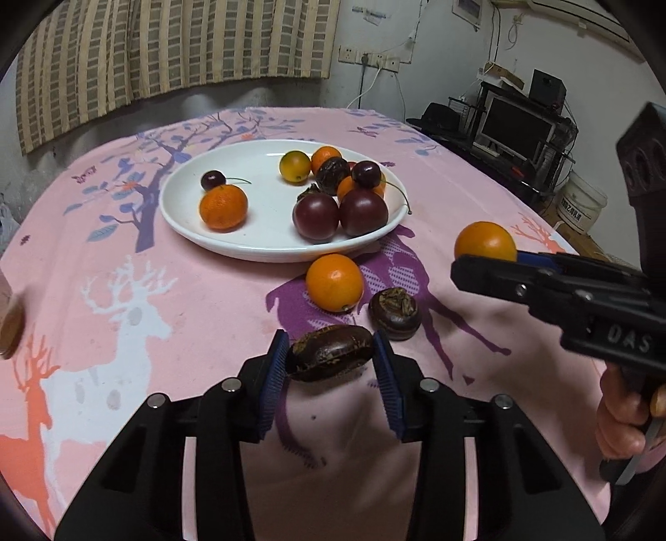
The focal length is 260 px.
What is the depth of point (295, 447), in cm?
11.0
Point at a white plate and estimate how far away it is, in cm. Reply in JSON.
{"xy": [267, 237], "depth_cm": 21.2}
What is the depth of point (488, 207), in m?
0.316
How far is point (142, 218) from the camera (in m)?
0.225
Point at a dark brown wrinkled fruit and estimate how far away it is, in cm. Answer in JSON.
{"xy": [334, 350], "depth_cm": 9.6}
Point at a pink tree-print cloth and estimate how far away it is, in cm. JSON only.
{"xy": [135, 312], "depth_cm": 15.0}
